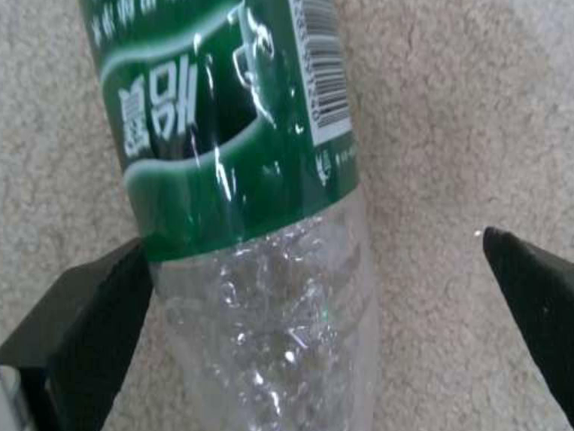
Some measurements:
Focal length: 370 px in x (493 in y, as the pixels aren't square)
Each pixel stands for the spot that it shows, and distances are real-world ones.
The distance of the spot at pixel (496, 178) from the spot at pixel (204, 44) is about 12 cm.
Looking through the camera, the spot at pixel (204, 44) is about 8 cm away.
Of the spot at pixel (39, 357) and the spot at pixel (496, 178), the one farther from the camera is the spot at pixel (496, 178).
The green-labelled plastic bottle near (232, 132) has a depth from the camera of 9 cm.
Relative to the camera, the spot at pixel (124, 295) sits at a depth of 9 cm.
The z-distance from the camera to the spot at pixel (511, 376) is 15 cm.
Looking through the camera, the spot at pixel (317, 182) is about 10 cm away.
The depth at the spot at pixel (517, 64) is 15 cm.
